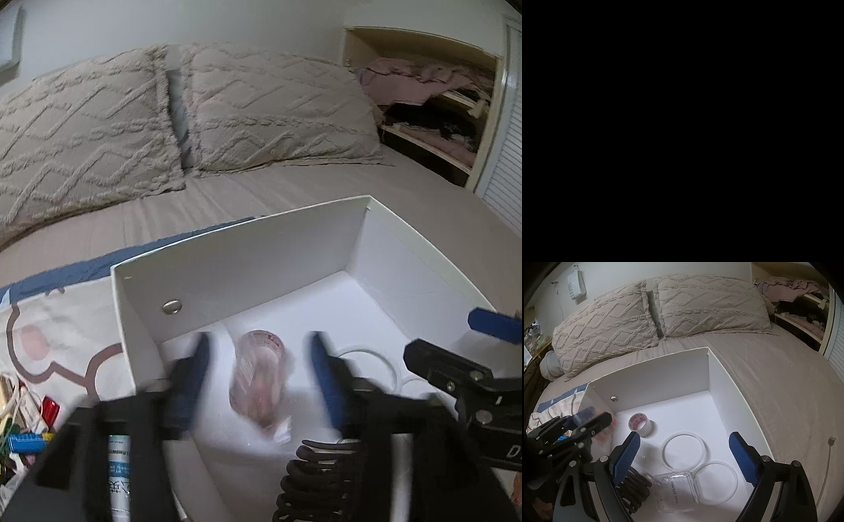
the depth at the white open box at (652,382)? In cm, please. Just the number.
24.0
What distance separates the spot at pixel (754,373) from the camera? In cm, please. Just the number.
33.4
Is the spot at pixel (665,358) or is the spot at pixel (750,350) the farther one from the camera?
spot at pixel (750,350)
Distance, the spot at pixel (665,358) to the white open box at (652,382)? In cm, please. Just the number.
5.8
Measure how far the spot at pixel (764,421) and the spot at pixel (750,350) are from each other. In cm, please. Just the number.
32.3
